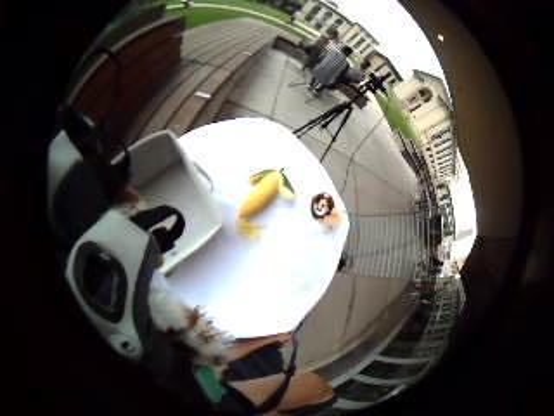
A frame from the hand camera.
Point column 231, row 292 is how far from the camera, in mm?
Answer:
346 mm.
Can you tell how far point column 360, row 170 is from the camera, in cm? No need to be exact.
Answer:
210 cm.
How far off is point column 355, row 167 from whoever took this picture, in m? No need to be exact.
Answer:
2.07 m.
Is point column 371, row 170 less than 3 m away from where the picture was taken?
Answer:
Yes.
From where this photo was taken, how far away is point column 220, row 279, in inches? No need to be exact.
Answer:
14 in.
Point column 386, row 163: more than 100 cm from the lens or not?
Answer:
Yes.
